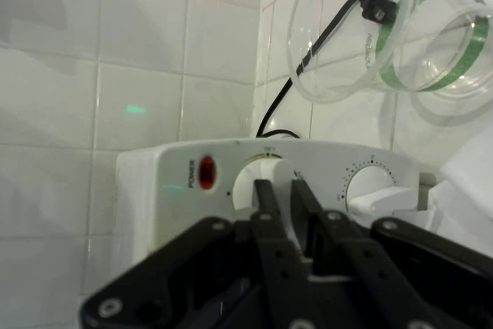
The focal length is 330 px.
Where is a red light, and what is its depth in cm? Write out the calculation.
Location: (208, 172)
Edge pixels: (207, 156), (207, 189)
Size in the image = 189 - 156 = 33 px
True size ~ 1.6 cm
Distance = focal length * true size / size in the image = 330 * 1.6 / 33 = 16.0 cm
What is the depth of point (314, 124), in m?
0.384
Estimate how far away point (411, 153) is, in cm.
26.6
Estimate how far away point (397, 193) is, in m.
0.195
